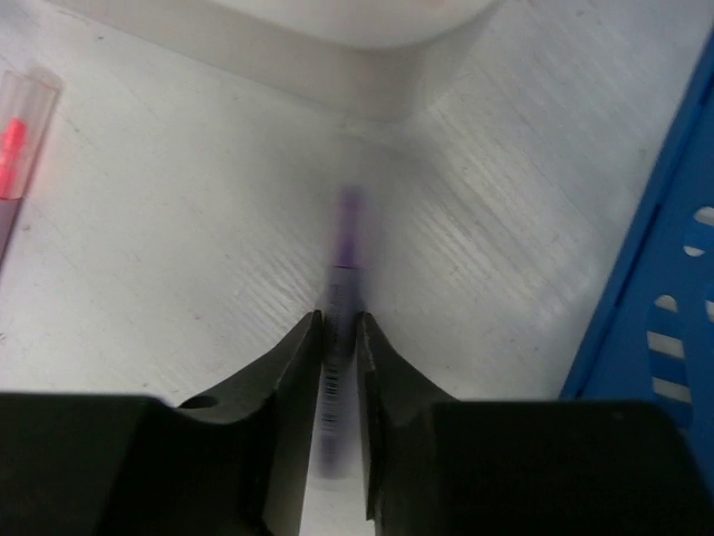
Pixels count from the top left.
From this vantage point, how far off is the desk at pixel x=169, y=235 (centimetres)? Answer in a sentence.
From the viewpoint of this photo, the desk at pixel x=169, y=235 is 14.7cm away.
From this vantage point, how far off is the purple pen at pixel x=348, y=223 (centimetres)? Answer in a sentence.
From the viewpoint of this photo, the purple pen at pixel x=348, y=223 is 14.0cm away.
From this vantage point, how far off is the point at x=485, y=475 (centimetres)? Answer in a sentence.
From the viewpoint of this photo, the point at x=485, y=475 is 3.0cm away.
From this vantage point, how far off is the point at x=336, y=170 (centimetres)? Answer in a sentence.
From the viewpoint of this photo, the point at x=336, y=170 is 13.9cm away.
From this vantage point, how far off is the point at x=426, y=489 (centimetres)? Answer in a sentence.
From the viewpoint of this photo, the point at x=426, y=489 is 3.0cm away.
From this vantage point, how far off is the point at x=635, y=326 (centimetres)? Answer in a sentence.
From the viewpoint of this photo, the point at x=635, y=326 is 12.4cm away.
